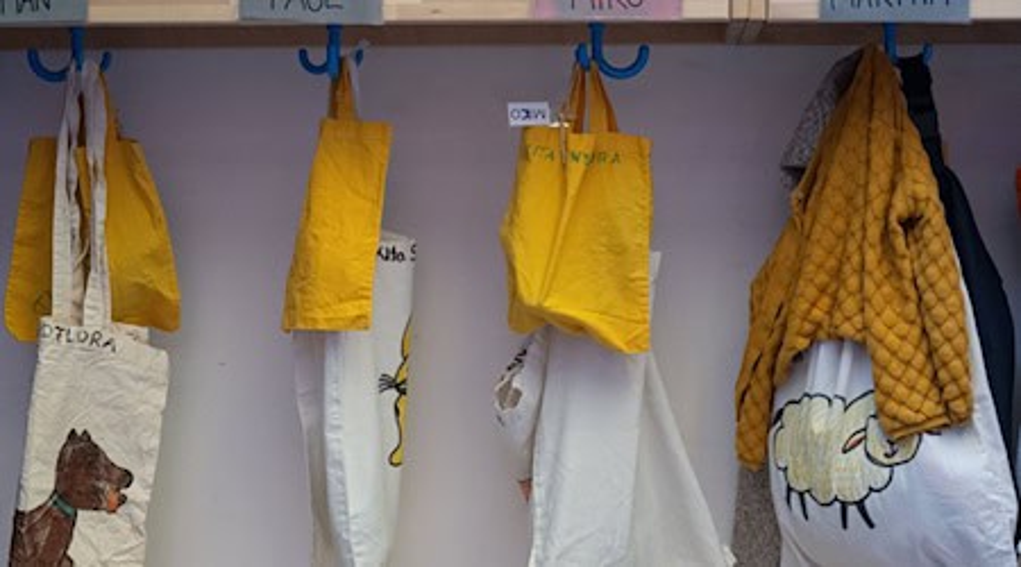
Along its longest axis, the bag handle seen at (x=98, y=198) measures 1 ft.
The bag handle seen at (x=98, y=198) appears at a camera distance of 8 ft.
